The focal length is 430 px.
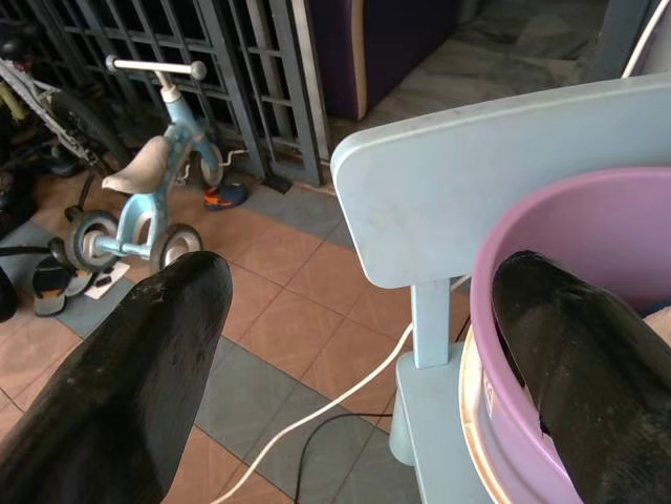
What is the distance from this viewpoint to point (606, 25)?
0.668 metres

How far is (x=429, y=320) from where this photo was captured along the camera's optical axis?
551 millimetres

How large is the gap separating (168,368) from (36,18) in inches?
77.06

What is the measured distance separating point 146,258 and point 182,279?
3.880ft

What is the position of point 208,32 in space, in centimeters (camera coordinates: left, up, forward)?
(35.0, 59.6, 113.7)

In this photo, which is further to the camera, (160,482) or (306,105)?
(306,105)

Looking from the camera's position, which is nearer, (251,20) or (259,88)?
(251,20)

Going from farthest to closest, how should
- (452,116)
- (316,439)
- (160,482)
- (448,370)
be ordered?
(316,439)
(448,370)
(452,116)
(160,482)

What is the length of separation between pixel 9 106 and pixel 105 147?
0.551 m

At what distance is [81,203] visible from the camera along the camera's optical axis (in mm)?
1329

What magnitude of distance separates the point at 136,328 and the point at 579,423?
0.243 ft

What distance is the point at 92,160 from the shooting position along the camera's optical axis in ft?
4.389

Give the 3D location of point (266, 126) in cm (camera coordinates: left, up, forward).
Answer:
(22.0, 39.1, 131.5)

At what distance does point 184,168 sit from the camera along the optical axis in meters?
1.386

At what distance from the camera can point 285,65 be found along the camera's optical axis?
1.122m

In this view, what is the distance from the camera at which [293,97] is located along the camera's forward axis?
1176mm

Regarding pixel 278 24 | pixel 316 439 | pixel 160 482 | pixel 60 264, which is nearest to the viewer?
pixel 160 482

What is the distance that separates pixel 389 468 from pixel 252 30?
3.652 ft

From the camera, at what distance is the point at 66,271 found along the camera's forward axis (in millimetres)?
1224

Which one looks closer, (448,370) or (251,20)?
(448,370)

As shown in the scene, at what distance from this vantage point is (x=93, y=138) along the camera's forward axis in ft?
4.222

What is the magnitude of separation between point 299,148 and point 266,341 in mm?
606

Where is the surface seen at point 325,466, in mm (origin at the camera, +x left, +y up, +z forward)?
(24, -432, 853)
